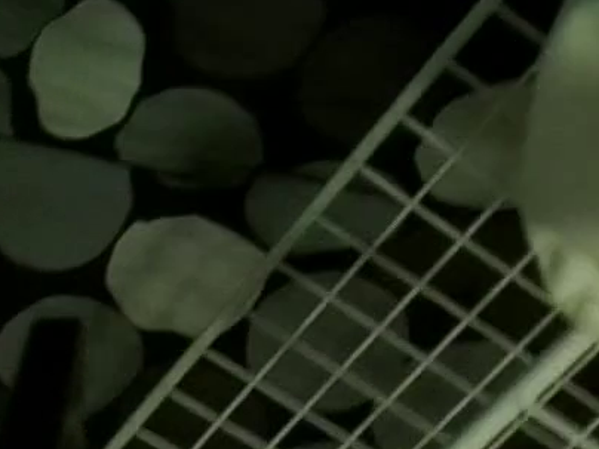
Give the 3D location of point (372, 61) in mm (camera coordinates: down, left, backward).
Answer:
(-82, -36, -562)

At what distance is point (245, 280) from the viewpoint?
582mm

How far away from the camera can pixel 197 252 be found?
1.946 ft

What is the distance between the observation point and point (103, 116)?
1.977 ft

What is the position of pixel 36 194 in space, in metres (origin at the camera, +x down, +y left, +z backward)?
(-0.017, 0.155, -0.625)

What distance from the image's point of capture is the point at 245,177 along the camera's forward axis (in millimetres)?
586

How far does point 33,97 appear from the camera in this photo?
62.6 centimetres

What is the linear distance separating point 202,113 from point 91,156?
2.88 inches

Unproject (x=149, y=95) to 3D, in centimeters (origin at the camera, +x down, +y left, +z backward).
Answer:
(-7.1, 8.3, -59.2)

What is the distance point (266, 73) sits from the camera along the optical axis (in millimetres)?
573

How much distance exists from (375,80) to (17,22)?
0.226 m

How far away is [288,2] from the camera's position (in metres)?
0.562

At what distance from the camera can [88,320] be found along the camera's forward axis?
616 millimetres

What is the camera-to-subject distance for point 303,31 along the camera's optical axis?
0.564 metres

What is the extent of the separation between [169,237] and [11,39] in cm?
16.3
